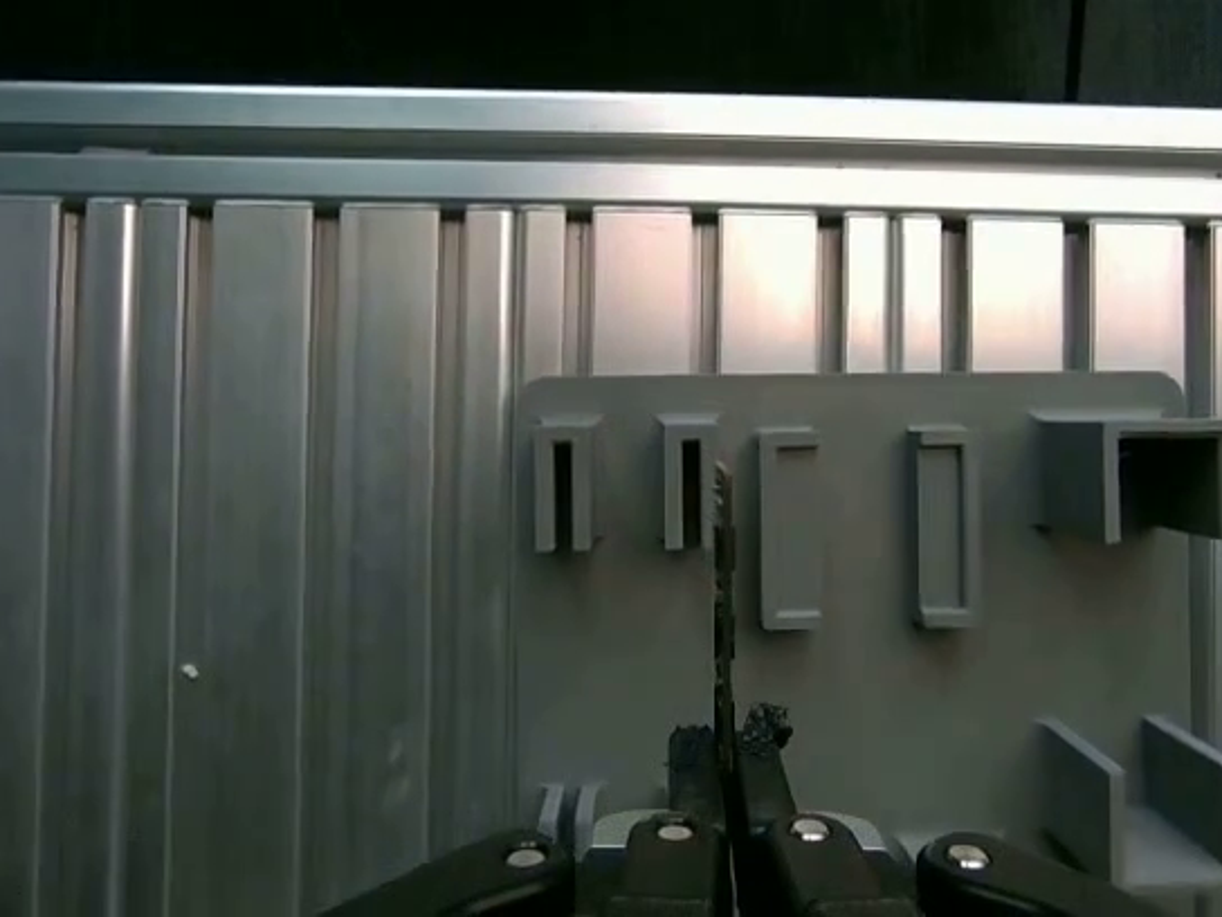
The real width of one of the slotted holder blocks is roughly two centimetres.
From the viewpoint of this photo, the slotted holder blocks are twenty-six centimetres away.
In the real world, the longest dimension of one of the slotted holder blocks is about six centimetres.
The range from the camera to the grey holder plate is twenty-seven centimetres.
